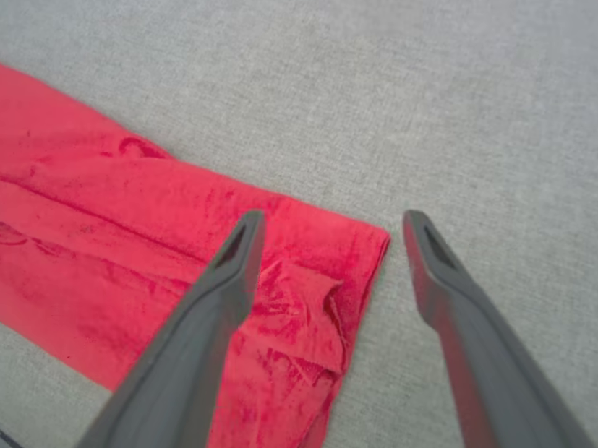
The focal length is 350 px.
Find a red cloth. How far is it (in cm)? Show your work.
Pixel: (71, 226)
Opposite edges: (43, 348), (136, 136)
Span in the image = √((136 - 43)² + (348 - 136)²) = 232 px
Physical span ≈ 13.5 cm
Depth = focal length × physical span / span in the image = 350 × 13.5 / 232 = 20.4 cm
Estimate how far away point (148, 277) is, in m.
0.196
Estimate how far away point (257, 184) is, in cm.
21.0
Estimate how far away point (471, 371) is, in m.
0.063
